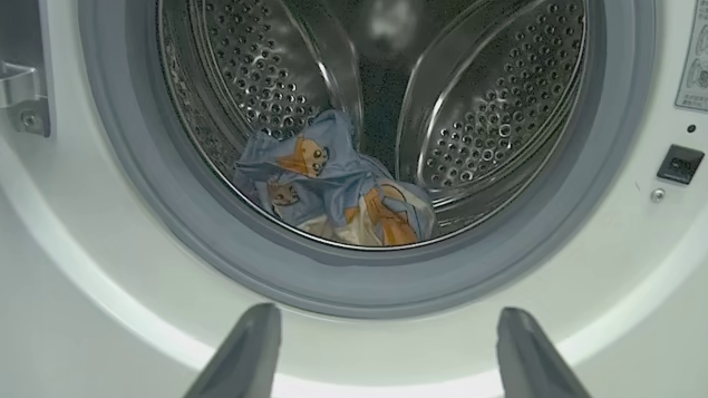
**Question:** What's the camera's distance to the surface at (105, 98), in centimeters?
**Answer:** 36.2 centimeters

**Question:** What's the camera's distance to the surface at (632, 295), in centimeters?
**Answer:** 36.3 centimeters

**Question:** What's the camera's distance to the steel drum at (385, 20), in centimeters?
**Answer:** 68.0 centimeters

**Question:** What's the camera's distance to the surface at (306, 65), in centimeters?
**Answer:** 72.3 centimeters

